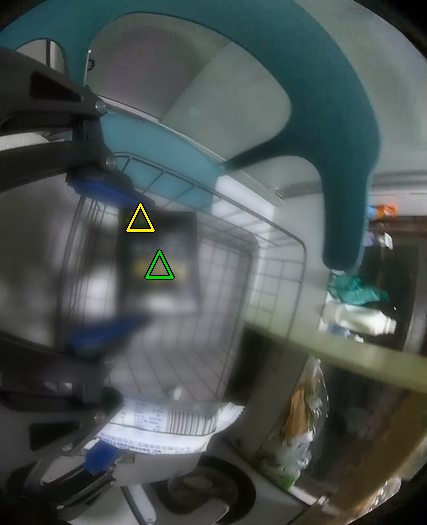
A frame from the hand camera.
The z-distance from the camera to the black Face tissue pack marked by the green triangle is 4.4 in.
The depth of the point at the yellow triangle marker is 4.5 in.
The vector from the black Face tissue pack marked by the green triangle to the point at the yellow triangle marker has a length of 1.2 in.
